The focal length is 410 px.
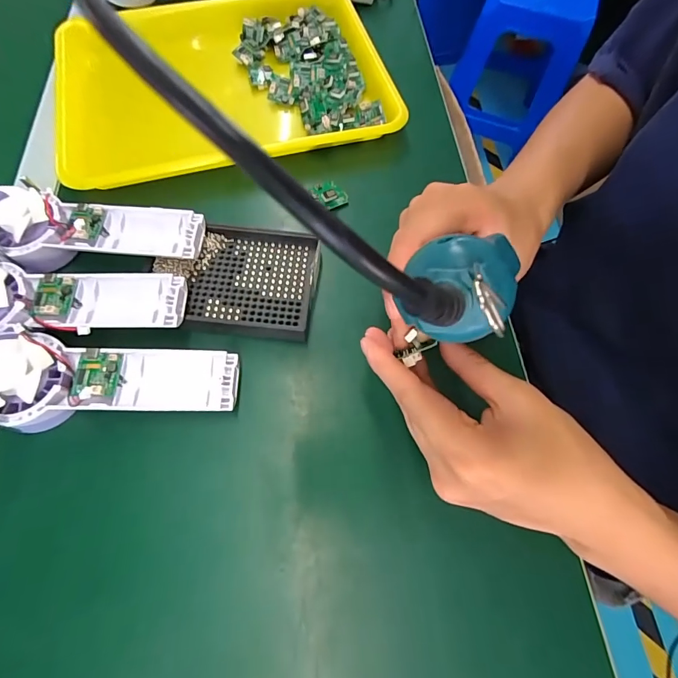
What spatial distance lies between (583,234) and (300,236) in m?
0.238

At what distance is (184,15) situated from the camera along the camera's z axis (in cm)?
42.3

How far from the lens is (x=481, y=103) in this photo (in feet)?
4.456

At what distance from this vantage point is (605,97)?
31.8 centimetres

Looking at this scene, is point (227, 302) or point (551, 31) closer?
point (227, 302)

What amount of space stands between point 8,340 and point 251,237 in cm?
18.5

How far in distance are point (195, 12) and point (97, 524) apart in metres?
0.520

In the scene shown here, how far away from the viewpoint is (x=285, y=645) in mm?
267

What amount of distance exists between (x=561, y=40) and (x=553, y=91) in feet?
0.454

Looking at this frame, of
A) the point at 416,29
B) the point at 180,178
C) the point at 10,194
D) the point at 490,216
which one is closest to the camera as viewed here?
the point at 490,216

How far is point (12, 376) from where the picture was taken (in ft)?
0.861

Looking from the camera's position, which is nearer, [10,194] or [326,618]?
[326,618]

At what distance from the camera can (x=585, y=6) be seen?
92.9 centimetres

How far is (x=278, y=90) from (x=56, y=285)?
28.9 centimetres

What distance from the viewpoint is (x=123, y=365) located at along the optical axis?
295 millimetres

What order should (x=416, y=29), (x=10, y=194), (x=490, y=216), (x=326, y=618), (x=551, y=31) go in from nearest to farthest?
(x=490, y=216), (x=326, y=618), (x=10, y=194), (x=416, y=29), (x=551, y=31)

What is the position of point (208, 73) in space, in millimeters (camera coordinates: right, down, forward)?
(-163, -334, 466)

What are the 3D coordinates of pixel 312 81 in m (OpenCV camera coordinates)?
(-0.029, -0.276, 0.399)

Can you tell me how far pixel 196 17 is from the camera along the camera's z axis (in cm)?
42.7

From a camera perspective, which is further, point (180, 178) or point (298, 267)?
point (180, 178)

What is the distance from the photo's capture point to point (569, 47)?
98.6cm

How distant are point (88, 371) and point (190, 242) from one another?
0.118m

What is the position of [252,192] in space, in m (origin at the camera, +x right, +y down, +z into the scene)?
(-0.085, -0.147, 0.380)
